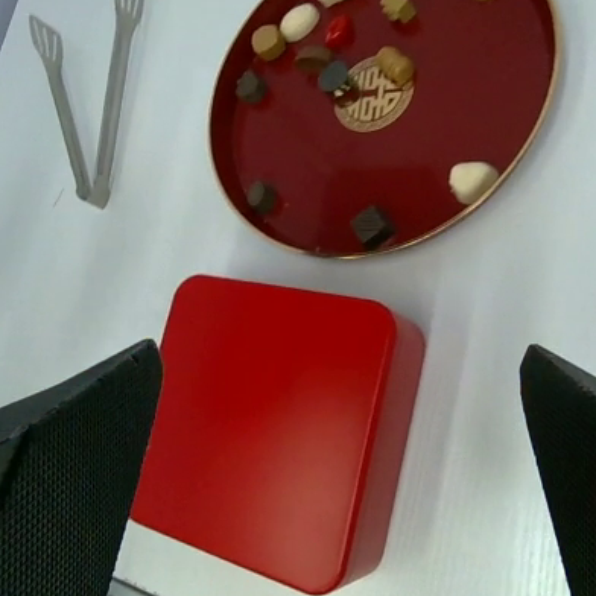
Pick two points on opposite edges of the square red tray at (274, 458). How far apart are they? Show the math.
Physical size ≈ 17.8 cm
Edges: (249, 567), (304, 291)
Size in pixels = √((304 - 249)² + (567 - 291)²) = 281 px
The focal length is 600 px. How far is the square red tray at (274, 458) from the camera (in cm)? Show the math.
Depth = focal length × physical size / size in pixels = 600 × 17.8 / 281 = 38.0 cm
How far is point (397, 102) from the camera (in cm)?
47.7
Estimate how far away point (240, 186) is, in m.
0.520
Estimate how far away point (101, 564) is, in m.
0.116
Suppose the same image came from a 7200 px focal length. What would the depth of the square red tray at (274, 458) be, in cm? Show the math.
Depth = focal length × physical size / size in pixels = 7200 × 17.8 / 281 = 456.1 cm
